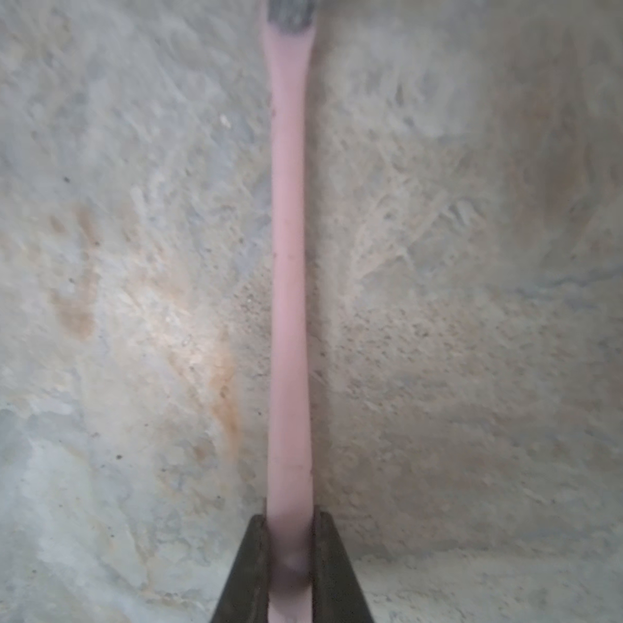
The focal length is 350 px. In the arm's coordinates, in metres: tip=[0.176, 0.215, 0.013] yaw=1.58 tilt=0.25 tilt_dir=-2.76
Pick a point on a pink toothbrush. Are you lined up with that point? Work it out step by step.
Pink toothbrush: at (289, 268)
Spot straight below the gripper: (290, 530)
Error right in the picture ≈ 0.000 m
Error up in the picture ≈ 0.066 m
Picture right, in the arm's axes = (cos(yaw), sin(yaw)) = (cos(1.58), sin(1.58)) = (-0.009, 1.000)
Picture up, in the arm's axes = (-sin(yaw), cos(yaw)) = (-1.000, -0.009)
Move = error right × picture right + error up × picture up = 0.000 × (-0.009, 1.000) + 0.066 × (-1.000, -0.009) = (-0.066, -0.001) m
Target = tip + move = (0.176, 0.215) + (-0.066, -0.001) = (0.110, 0.214) m
Length of the move = √((-0.066)² + (-0.001)²) = 0.066 m
Lined up (within 0.02 m)? 0.066 ≥ 0.02, so no
